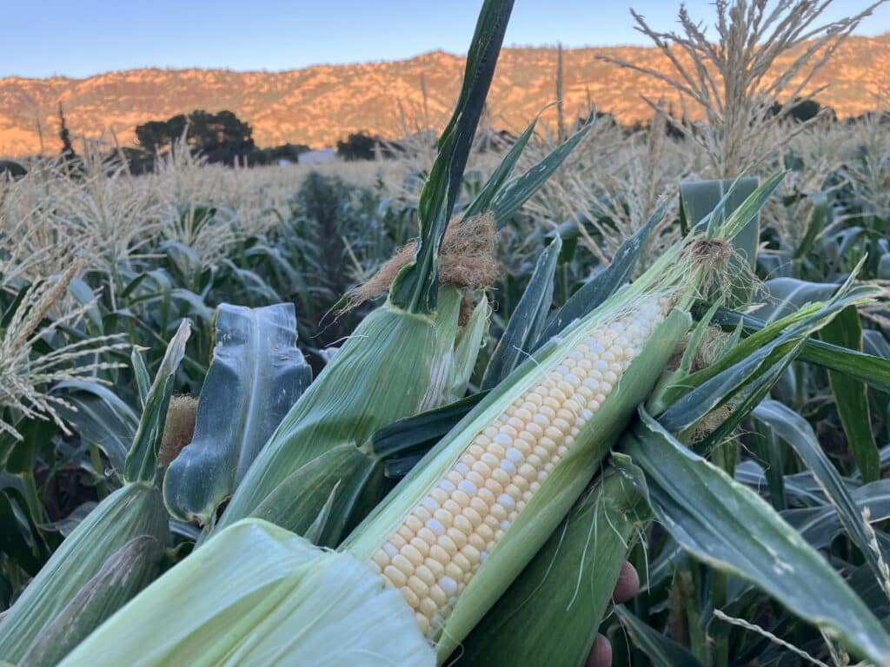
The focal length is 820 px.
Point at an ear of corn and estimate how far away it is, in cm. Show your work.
Pixel: (524, 455)
Opposite edges: (403, 594), (692, 263)
Span in the image = sqrt((692 - 403)**2 + (594 - 263)**2) = 439 px
Actual span ~ 17.0 cm
Distance from the camera = focal length * actual span / span in the image = 820 * 17.0 / 439 = 31.8 cm
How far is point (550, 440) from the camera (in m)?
0.322
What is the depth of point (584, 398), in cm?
33.4
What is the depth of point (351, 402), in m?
0.348
